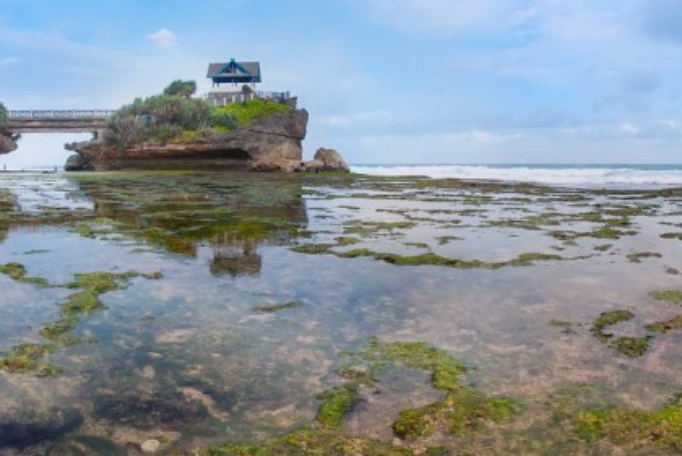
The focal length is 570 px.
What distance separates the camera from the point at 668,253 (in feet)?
31.7

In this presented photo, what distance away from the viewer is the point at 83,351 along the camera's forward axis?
4095mm

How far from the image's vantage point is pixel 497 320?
5445 mm

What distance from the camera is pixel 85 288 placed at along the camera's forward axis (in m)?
5.91

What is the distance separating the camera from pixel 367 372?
407cm

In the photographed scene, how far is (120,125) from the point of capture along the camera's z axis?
55046 millimetres

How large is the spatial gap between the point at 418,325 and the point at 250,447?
8.25 feet

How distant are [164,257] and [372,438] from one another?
546 cm

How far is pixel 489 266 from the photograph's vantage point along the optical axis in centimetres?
795

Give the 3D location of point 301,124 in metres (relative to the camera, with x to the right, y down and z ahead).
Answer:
(-4.25, -10.93, 58.32)

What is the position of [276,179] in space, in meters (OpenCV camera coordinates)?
(-4.32, -3.28, 37.18)

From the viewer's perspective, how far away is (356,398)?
3619 mm

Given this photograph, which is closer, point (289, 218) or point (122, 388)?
point (122, 388)

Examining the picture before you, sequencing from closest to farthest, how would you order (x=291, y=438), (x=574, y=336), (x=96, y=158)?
(x=291, y=438) → (x=574, y=336) → (x=96, y=158)

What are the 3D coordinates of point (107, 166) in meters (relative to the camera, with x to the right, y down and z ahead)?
(-24.14, -6.38, 56.19)

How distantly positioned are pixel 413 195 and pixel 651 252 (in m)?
14.6

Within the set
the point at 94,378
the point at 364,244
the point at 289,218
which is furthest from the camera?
the point at 289,218

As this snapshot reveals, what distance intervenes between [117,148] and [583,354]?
186 feet

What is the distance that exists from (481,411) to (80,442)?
2224 millimetres

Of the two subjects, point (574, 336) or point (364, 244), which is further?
point (364, 244)

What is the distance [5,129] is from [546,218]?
6697cm

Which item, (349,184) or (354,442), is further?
(349,184)

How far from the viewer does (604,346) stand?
4844mm
